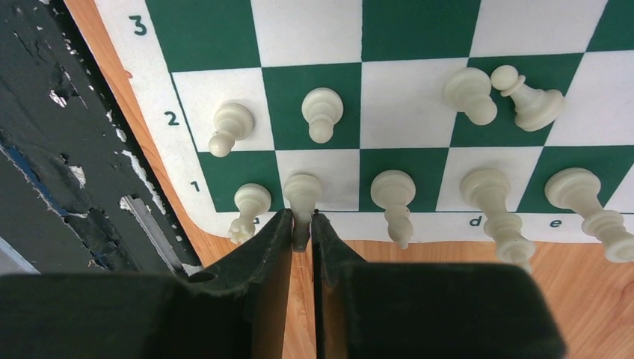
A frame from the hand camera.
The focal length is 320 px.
Input: In terms of distance to the camera, which is greater: the spot at pixel (157, 252) or the spot at pixel (333, 63)?
Output: The spot at pixel (157, 252), by depth.
Input: Camera distance of the spot at pixel (202, 226)? A rough figure will do.
Output: 178 mm from the camera.
Input: camera to the spot at pixel (160, 46) distance pls
A rough figure will do.
Output: Its depth is about 118 mm.
Input: Measure the spot at pixel (157, 252) to the spot at pixel (78, 255), straight line. A rough figure will do.
Output: About 53 mm.
Input: How much distance separates the camera from the spot at pixel (78, 255)? A rough figure will do.
Output: Roughly 204 mm.
